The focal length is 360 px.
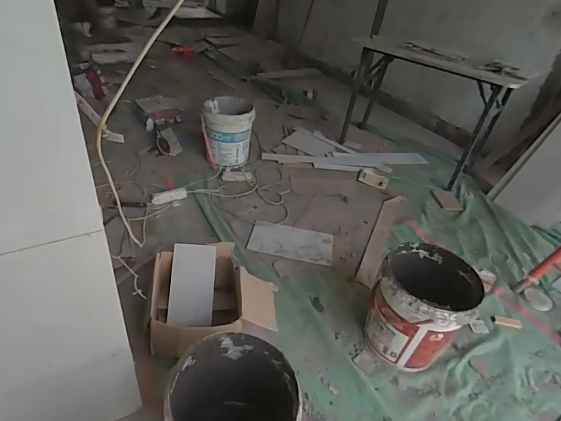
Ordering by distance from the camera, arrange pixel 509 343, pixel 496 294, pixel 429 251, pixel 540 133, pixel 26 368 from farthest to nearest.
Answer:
pixel 540 133, pixel 496 294, pixel 509 343, pixel 429 251, pixel 26 368

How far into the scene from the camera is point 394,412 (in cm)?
119.1

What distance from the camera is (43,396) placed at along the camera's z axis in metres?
0.85

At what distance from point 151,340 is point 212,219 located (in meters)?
0.81

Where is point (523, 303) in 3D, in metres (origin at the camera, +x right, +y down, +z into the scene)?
(1.086, 0.415, 1.715)

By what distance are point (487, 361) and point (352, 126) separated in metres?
1.82

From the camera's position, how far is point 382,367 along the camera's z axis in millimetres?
1320

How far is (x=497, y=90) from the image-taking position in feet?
6.76

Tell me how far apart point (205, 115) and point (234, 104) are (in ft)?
0.86

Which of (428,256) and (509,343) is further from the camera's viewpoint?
(509,343)

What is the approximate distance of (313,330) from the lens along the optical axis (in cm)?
141.3

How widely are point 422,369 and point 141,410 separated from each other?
0.96 metres

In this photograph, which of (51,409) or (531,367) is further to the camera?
(531,367)

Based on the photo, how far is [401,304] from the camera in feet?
3.83

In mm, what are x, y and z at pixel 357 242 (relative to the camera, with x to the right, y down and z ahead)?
(388, 158, 1871)

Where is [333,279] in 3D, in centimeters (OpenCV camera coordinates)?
(22.7, 30.2, 161.1)

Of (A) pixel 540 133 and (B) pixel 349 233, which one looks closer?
(B) pixel 349 233

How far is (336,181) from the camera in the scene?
2281 mm

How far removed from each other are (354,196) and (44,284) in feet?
5.63

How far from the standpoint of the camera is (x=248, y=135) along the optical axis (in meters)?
2.18

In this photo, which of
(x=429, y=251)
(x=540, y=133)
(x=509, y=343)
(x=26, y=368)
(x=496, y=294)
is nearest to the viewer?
(x=26, y=368)

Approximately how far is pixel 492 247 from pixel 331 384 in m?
1.35

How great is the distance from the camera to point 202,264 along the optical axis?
1.39 m
